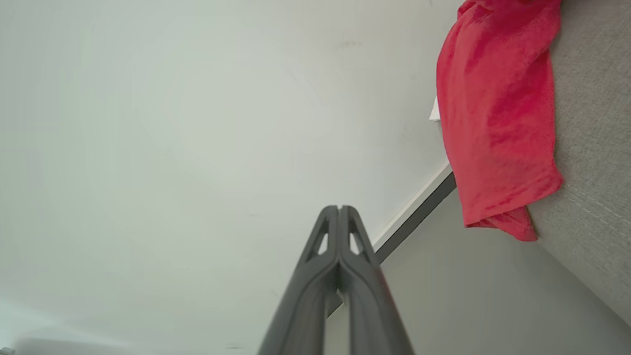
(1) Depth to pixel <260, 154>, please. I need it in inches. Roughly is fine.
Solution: 27 in
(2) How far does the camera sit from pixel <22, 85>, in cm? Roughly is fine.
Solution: 60 cm
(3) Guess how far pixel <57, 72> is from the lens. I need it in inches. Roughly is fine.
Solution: 23 in
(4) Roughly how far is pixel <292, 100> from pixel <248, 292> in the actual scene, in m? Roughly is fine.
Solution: 0.55 m
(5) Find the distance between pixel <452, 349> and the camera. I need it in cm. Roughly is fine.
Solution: 53 cm
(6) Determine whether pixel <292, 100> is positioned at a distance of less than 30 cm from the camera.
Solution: no
